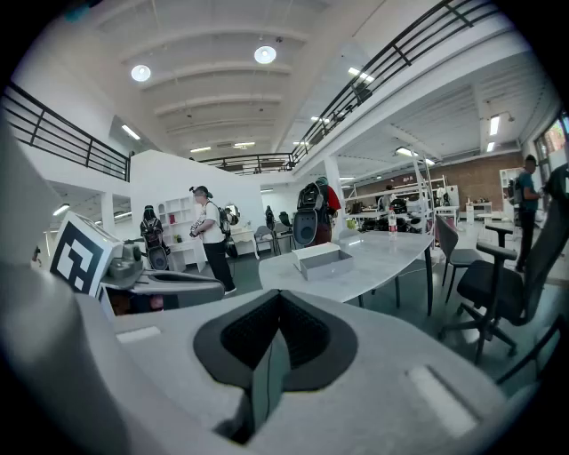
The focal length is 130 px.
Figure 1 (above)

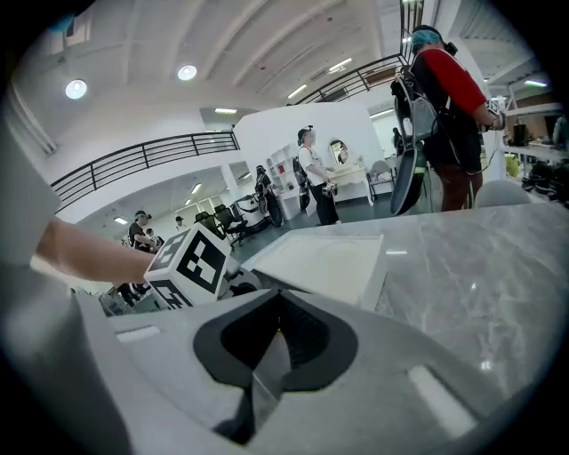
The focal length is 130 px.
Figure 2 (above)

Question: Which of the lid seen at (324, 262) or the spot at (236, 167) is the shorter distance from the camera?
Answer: The lid seen at (324, 262).

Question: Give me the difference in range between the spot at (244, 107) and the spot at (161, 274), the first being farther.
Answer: 4.63 m.

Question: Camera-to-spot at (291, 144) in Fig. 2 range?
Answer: 3.18 m.

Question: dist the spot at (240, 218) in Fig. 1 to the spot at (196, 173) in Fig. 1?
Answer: 1.76 m.

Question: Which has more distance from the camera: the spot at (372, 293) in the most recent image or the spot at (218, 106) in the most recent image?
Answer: The spot at (218, 106) in the most recent image.

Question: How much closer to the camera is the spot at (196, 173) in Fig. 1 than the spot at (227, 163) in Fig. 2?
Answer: 0.81 m.

